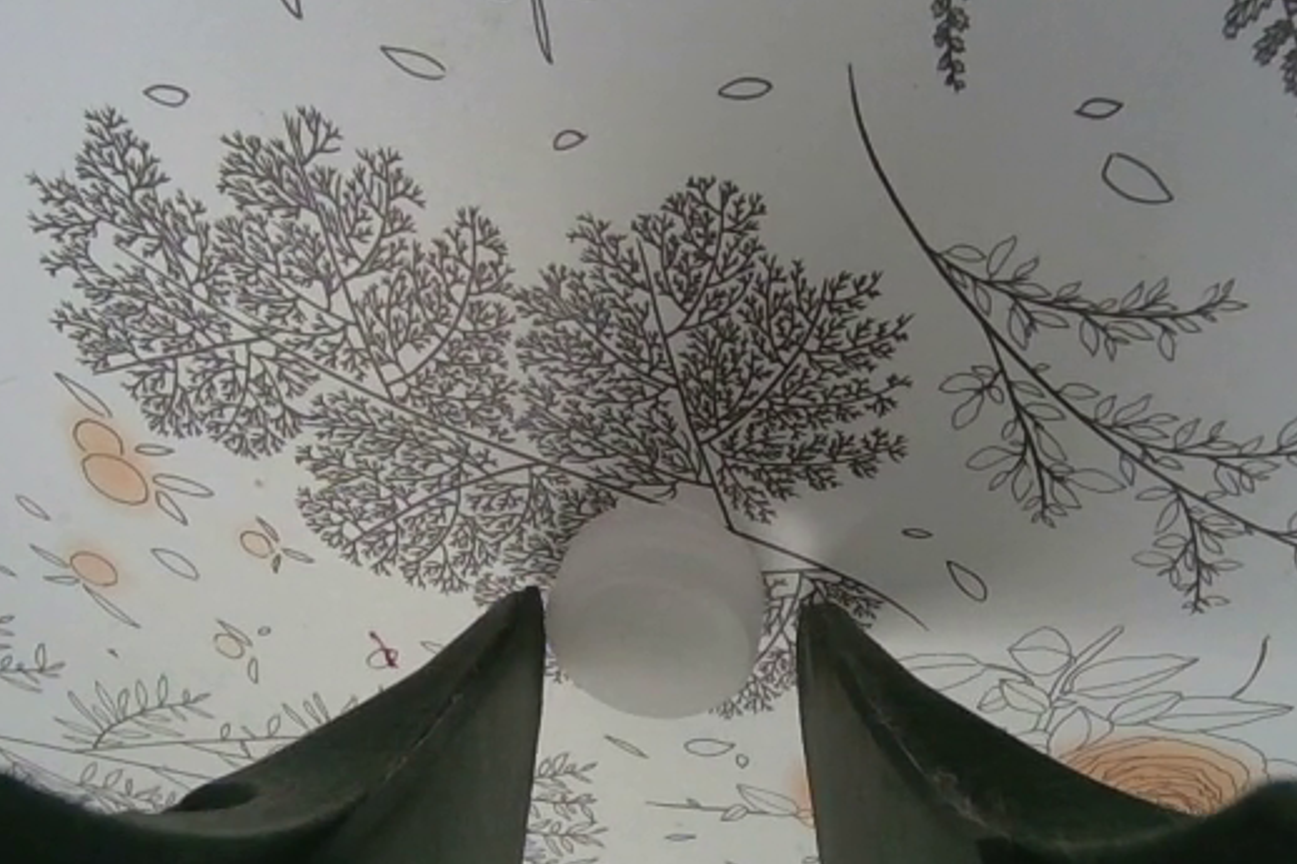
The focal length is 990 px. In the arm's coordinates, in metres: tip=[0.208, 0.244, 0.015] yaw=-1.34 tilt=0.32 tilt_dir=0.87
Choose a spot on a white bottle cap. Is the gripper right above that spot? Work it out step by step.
White bottle cap: pixel (657, 604)
Where the gripper would land: (669, 616)
Error right in the image ≈ 0.000 m
Error up in the image ≈ 0.008 m
Image right, in the arm's axes = (cos(yaw), sin(yaw)) = (cos(-1.34), sin(-1.34)) = (0.229, -0.973)
Image up, in the arm's axes = (-sin(yaw), cos(yaw)) = (0.973, 0.229)
Move = error right × image right + error up × image up = 0.000 × (0.229, -0.973) + 0.008 × (0.973, 0.229) = (0.008, 0.002) m
Goal = tip + move = (0.208, 0.244) + (0.008, 0.002) = (0.216, 0.246) m
Distance to move = √(0.008² + 0.002²) = 0.008 m
Lined up (within 0.02 m)? 0.008 < 0.02, so yes
